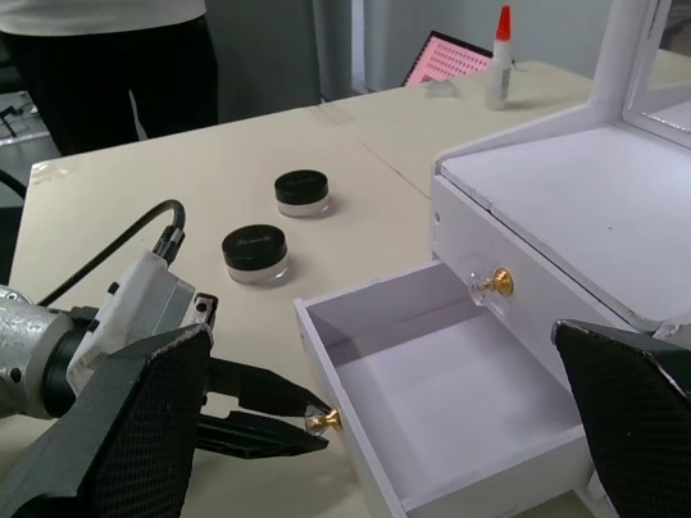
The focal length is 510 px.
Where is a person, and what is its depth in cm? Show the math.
Location: (98, 42)
Edge pixels: (20, 74), (209, 37)
Apparent size = sqrt((209 - 20)**2 + (74 - 37)**2) = 193 px
Real size ~ 33.8 cm
Depth = focal length * real size / apparent size = 510 * 33.8 / 193 = 89.3 cm
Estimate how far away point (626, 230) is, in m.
0.22
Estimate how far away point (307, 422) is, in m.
0.27
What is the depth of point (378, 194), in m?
0.53
